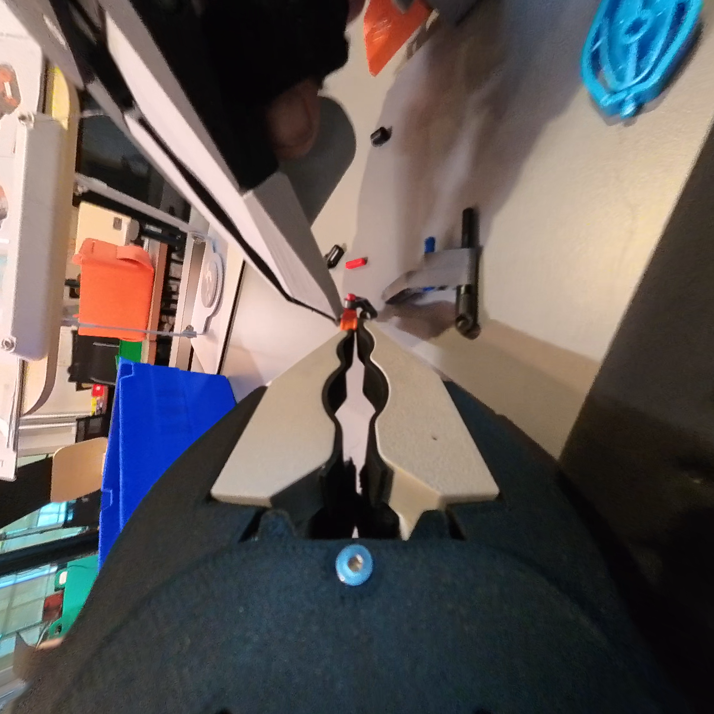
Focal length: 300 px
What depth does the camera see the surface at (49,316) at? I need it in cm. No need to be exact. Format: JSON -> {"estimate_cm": 28}
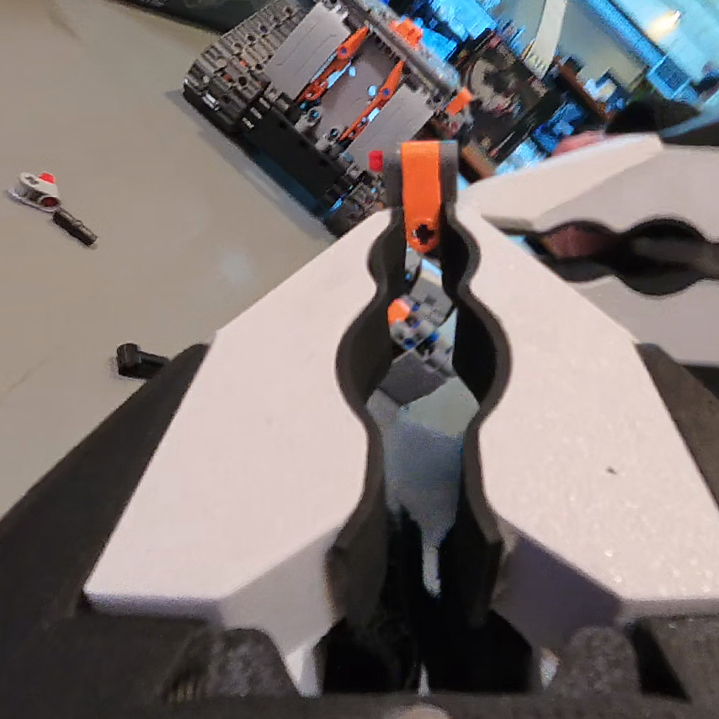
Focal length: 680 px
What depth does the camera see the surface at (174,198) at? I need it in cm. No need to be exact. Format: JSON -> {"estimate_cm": 32}
